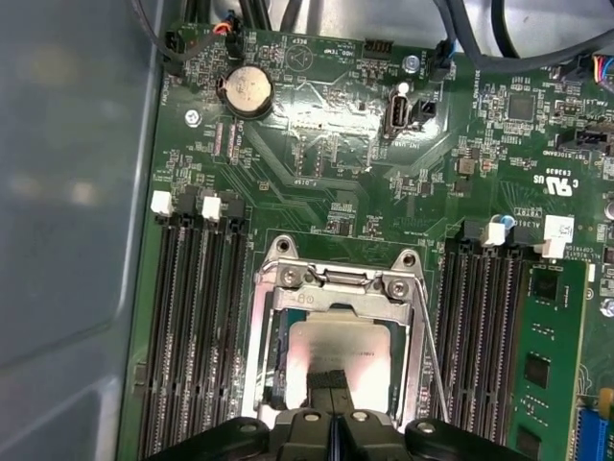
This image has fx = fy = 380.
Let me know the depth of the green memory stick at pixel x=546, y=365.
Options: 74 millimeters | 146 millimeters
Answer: 146 millimeters
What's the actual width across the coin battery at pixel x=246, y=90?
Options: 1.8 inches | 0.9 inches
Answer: 0.9 inches
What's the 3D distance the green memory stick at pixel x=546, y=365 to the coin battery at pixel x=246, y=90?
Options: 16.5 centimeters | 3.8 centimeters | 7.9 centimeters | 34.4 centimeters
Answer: 16.5 centimeters
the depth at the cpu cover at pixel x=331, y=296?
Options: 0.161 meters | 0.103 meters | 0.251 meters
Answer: 0.161 meters
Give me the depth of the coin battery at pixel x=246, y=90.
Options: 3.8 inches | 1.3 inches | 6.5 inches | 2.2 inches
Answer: 6.5 inches
